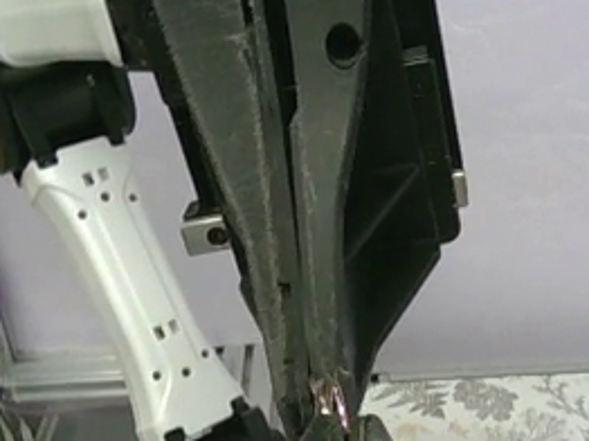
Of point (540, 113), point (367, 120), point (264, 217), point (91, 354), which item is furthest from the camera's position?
point (91, 354)

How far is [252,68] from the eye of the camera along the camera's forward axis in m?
0.192

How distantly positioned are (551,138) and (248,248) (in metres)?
0.664

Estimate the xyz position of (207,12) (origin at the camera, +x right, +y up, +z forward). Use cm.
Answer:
(-1.8, 4.3, 19.3)

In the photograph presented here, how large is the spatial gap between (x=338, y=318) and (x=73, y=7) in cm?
32.6

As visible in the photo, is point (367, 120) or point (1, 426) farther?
point (1, 426)

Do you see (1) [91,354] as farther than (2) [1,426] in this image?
Yes

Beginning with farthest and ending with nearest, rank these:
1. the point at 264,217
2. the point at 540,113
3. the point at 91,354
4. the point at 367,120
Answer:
the point at 91,354 → the point at 540,113 → the point at 367,120 → the point at 264,217

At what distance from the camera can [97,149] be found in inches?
22.23

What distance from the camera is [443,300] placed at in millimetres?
876

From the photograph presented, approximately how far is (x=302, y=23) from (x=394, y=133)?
4.0 centimetres

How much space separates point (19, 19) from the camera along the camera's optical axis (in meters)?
0.490

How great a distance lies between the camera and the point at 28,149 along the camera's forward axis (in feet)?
1.801

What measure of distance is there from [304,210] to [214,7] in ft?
0.157

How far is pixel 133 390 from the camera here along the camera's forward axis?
1.800ft

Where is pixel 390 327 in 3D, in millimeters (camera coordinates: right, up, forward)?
(23, -26, 212)

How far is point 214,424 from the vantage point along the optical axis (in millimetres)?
547

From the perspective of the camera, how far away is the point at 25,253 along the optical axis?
853 millimetres

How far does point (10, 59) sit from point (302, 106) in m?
0.380

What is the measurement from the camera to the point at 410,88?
0.216m

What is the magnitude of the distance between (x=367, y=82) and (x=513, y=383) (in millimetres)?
657

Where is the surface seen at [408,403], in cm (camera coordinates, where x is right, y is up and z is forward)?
(10.5, -16.9, 79.6)
